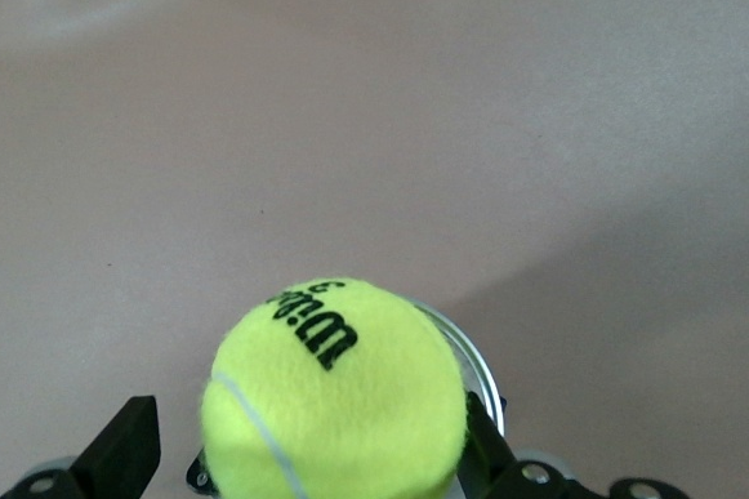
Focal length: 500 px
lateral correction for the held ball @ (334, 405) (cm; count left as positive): -1
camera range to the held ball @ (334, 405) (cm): 12
